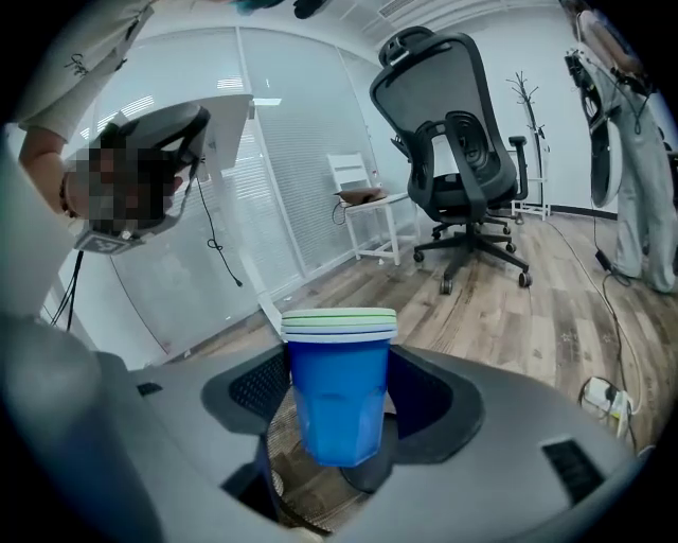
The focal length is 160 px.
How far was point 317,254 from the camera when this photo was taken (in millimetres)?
1198

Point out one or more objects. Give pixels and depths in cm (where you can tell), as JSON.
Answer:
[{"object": "blue cups", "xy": [339, 393], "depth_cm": 6.8}, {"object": "black office chair", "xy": [456, 128]}]

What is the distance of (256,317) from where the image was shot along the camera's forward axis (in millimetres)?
870

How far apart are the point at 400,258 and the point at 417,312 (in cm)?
57.6

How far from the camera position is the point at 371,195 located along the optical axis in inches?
35.67

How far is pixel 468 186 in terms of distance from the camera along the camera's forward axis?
42.8 centimetres

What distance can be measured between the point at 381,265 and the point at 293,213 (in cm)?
70.2

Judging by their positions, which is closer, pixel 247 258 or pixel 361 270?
pixel 247 258

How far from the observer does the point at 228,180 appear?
0.768m

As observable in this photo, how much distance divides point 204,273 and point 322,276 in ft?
2.559

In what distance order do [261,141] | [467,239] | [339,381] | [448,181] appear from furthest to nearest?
[261,141]
[467,239]
[448,181]
[339,381]

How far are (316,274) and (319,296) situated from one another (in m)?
0.299

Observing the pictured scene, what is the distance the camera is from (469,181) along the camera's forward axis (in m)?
0.422

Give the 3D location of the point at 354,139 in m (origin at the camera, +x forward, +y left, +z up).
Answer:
(1.243, -0.137, 1.170)

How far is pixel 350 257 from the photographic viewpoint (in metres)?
1.381

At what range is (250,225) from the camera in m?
0.890

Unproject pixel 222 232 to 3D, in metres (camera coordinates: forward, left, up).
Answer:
(0.793, 0.673, 0.193)

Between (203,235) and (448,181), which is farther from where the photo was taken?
(203,235)
